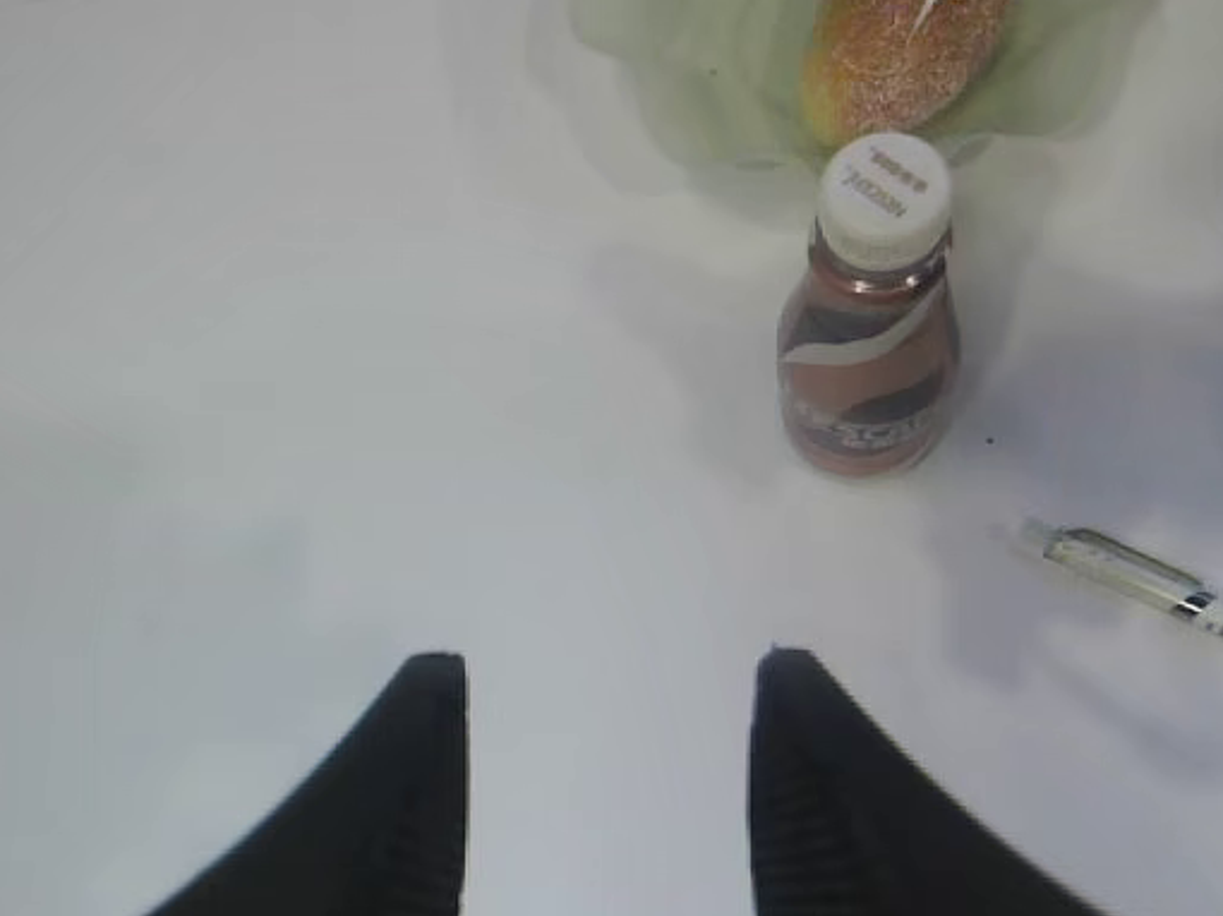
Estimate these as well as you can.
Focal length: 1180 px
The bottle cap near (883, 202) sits 288 millimetres from the camera.
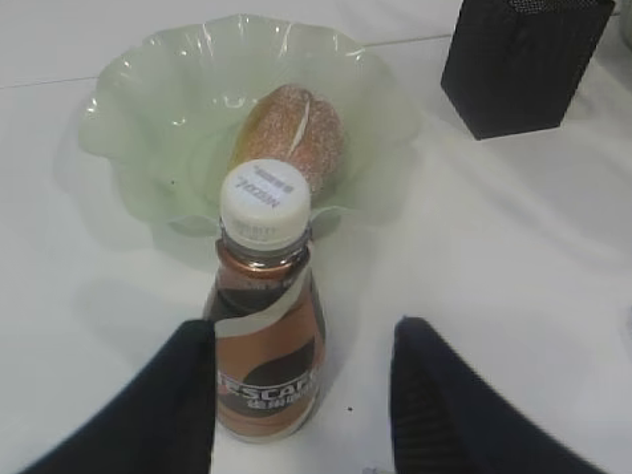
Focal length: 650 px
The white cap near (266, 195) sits 227 millimetres from the camera.
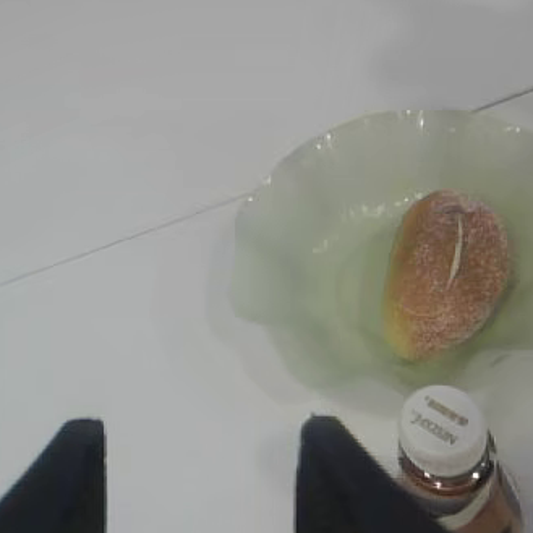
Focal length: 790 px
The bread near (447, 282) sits 455 millimetres from the camera.
